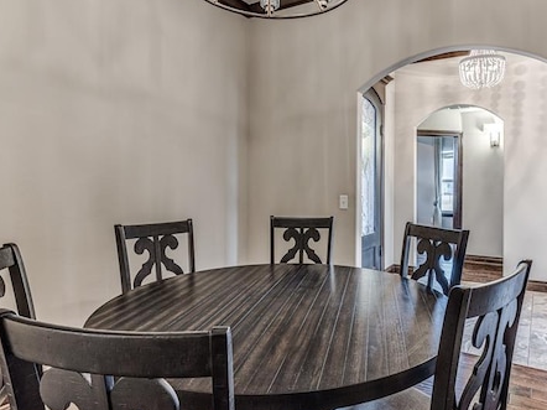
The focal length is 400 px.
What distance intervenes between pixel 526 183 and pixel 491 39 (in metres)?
2.80

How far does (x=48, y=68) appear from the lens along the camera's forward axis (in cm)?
244

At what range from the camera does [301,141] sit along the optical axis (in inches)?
143

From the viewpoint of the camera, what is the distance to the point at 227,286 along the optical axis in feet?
6.40

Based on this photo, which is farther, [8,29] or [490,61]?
[490,61]

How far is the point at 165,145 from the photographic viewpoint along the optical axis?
314cm

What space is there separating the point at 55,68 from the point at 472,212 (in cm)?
635

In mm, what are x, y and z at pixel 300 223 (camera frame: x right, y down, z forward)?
(188, 121, 2699)

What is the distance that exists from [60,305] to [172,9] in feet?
7.41

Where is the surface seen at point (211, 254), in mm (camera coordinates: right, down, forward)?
(-526, 422, 3562)

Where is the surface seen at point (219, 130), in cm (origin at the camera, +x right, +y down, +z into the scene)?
(-47, -67, 360)

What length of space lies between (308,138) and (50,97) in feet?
6.50

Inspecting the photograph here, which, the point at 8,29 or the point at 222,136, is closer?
the point at 8,29

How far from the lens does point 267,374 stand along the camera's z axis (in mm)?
1085

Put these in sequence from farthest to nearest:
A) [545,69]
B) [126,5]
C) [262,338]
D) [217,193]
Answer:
[545,69]
[217,193]
[126,5]
[262,338]

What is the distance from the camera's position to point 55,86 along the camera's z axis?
97.6 inches

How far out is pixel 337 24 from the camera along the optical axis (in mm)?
3346

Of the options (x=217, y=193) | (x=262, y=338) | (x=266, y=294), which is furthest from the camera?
(x=217, y=193)

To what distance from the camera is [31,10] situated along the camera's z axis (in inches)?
92.6

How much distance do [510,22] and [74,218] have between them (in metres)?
3.13

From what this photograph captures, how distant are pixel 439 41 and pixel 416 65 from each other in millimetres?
2283

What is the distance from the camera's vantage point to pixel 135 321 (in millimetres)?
1515

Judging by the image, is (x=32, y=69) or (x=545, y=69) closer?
(x=32, y=69)
